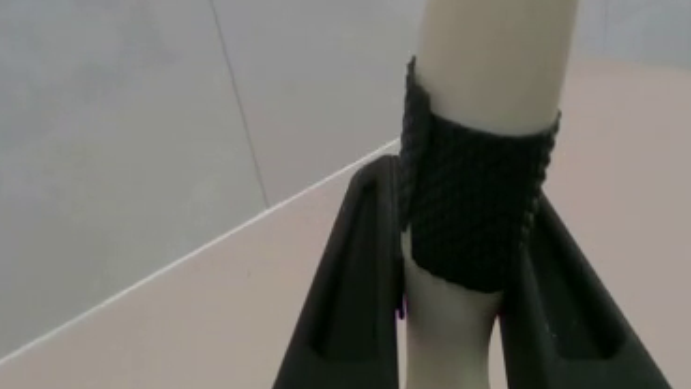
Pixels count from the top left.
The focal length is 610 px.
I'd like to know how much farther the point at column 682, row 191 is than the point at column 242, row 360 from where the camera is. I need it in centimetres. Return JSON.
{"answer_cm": 9.8}

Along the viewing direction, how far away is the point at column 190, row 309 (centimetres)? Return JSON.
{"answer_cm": 63.6}

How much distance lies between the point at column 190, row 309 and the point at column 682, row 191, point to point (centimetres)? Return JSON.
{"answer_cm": 54.6}

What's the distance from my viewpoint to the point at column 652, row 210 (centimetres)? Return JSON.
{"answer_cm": 63.4}

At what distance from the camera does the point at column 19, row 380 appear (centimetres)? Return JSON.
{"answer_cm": 59.7}

